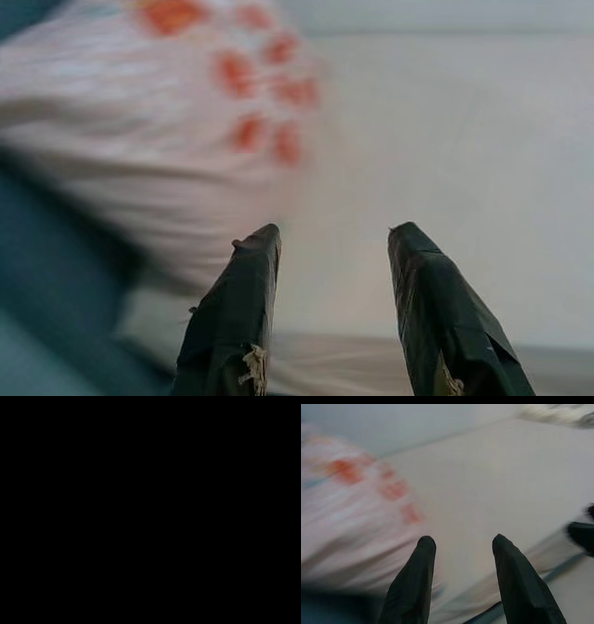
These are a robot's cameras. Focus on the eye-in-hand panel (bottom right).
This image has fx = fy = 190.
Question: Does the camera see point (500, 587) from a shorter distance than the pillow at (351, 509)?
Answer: Yes.

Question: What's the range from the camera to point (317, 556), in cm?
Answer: 23.5 centimeters.

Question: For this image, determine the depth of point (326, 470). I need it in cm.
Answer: 36.4 centimeters.

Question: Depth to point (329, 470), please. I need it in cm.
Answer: 36.6 centimeters.

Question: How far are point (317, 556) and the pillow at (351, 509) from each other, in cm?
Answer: 9.9 centimeters.

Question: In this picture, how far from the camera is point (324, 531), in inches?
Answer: 10.3 inches.

